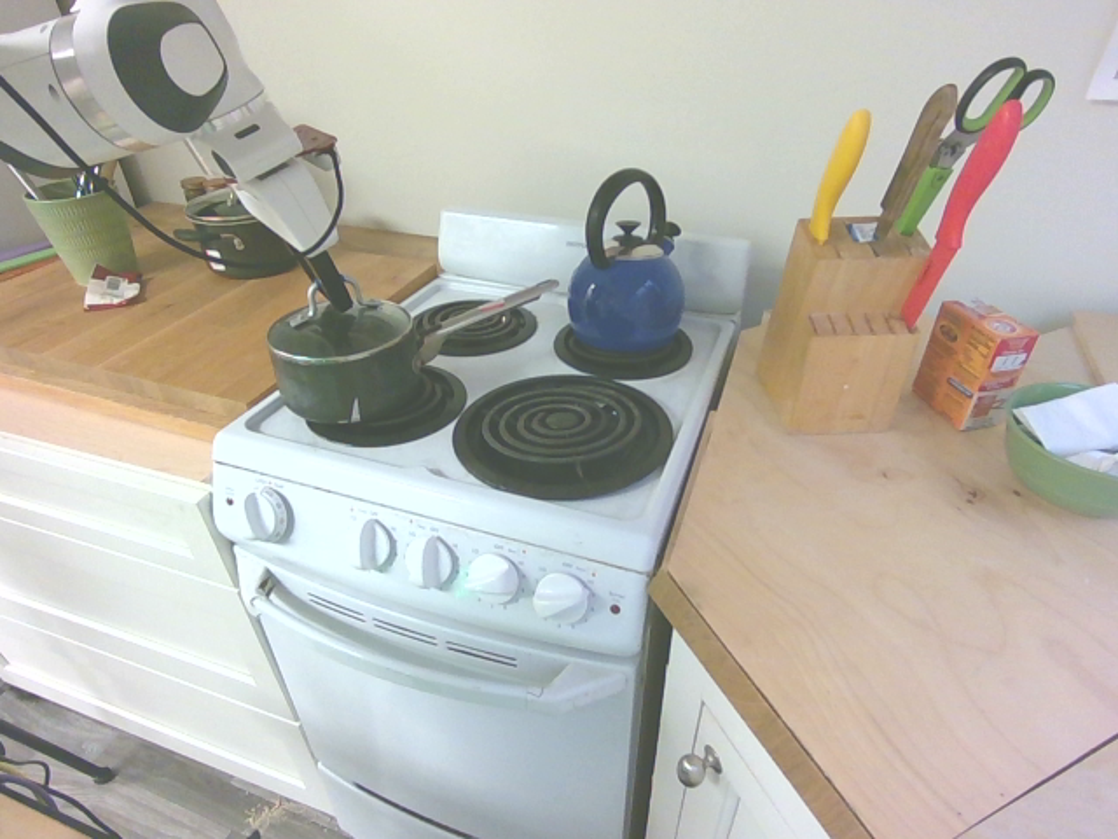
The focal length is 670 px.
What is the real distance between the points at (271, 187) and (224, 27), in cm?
13.3
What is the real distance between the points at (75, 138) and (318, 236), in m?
0.184
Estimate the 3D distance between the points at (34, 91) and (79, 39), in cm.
5.4
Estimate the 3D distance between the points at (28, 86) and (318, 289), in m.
0.306
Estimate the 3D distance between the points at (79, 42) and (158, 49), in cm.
4.8
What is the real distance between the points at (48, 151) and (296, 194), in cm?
17.6
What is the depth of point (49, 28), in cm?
47.3
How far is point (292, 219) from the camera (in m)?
0.593
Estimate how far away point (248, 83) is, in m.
0.586
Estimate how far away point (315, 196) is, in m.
0.597
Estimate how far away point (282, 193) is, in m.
0.582
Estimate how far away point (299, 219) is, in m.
0.596
